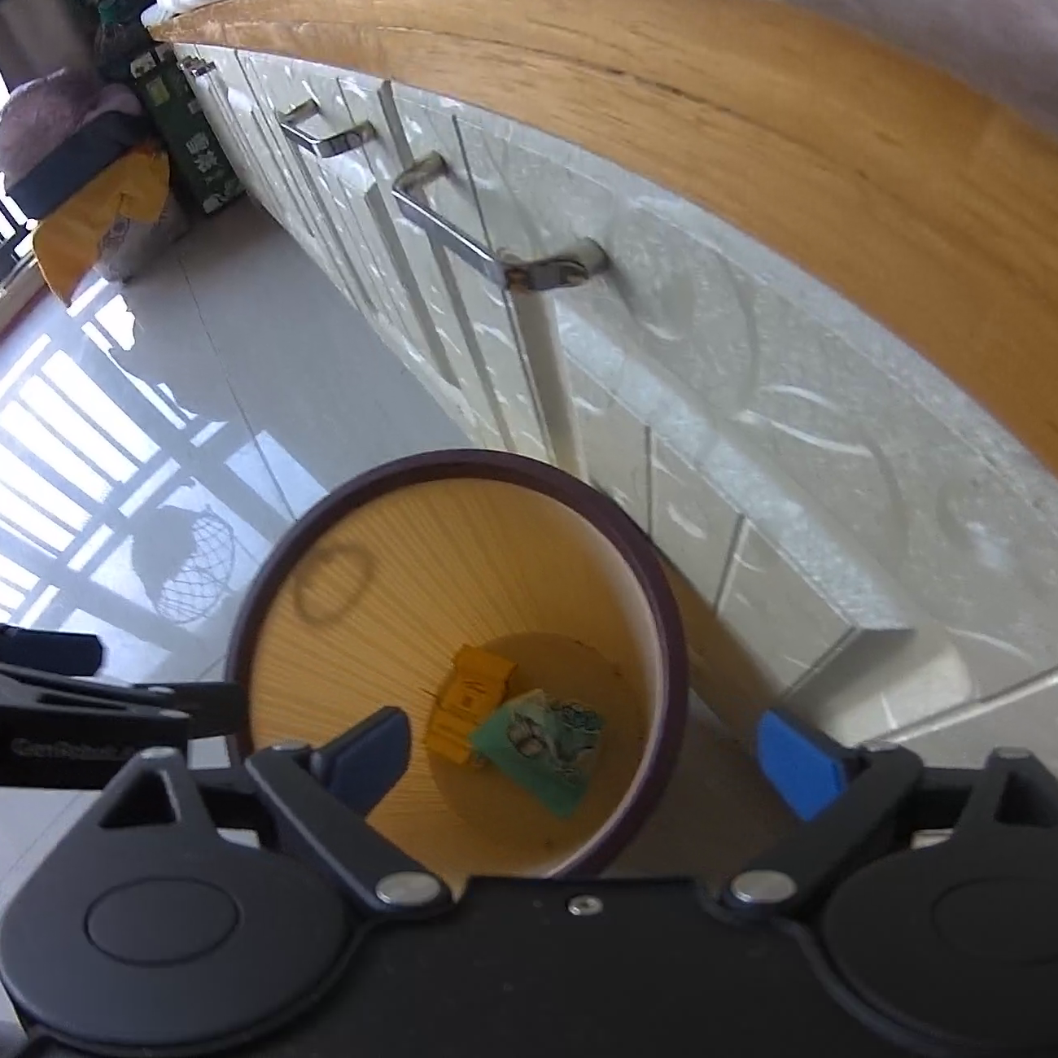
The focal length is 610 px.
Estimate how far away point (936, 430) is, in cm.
9.7
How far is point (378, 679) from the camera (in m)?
0.432
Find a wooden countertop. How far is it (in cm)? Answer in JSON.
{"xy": [945, 188], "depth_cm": 3.7}
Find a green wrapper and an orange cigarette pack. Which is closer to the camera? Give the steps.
Green wrapper: pixel (540, 745), depth ~ 45.5 cm
Orange cigarette pack: pixel (469, 700), depth ~ 50.2 cm
Comparison: 45.5 < 50.2
Closer to the camera: green wrapper
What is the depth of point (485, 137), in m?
0.153
